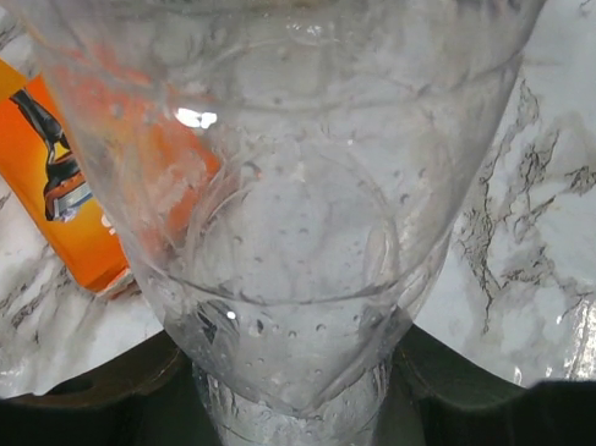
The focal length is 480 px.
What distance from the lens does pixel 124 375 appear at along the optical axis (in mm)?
81

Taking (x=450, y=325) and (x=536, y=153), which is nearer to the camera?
(x=450, y=325)

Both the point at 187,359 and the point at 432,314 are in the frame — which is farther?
the point at 432,314

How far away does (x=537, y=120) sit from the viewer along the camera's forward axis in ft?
0.885

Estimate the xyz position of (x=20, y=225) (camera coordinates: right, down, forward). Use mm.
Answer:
(-181, 2, 320)

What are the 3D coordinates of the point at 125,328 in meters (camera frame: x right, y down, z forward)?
(-0.095, 0.058, 0.267)

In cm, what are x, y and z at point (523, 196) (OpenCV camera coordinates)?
(12.0, -1.4, 25.0)

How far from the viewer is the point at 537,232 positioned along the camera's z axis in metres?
0.239

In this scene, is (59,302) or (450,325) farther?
(59,302)

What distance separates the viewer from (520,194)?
25.1 centimetres

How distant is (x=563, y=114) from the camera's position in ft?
0.878

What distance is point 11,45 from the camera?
16.42 inches

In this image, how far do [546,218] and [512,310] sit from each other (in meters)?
0.055

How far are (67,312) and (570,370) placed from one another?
10.48 inches

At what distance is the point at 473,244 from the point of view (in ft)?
0.800

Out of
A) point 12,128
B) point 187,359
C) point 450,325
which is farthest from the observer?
point 12,128

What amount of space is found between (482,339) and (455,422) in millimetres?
189

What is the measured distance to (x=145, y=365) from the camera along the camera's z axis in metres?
0.086

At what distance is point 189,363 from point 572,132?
25.3 cm

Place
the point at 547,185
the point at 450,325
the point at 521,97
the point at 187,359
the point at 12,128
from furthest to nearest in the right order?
the point at 12,128 → the point at 521,97 → the point at 547,185 → the point at 450,325 → the point at 187,359

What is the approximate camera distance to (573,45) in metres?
0.288

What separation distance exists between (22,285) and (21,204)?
6.2 cm

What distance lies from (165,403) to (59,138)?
0.285m
